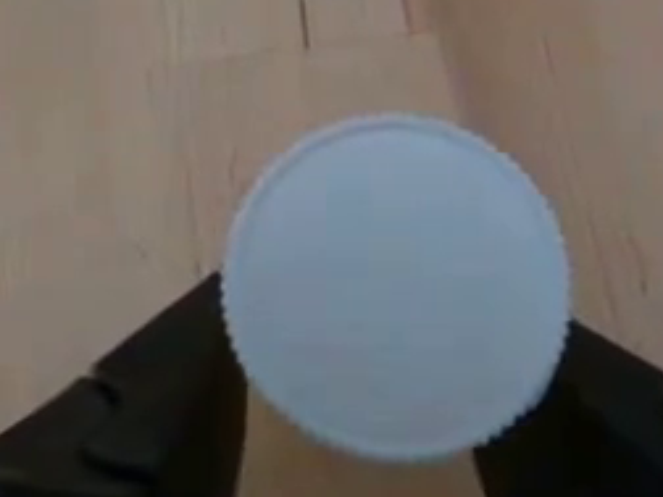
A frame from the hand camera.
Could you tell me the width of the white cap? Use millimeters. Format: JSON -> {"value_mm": 26}
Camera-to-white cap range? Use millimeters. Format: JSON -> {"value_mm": 65}
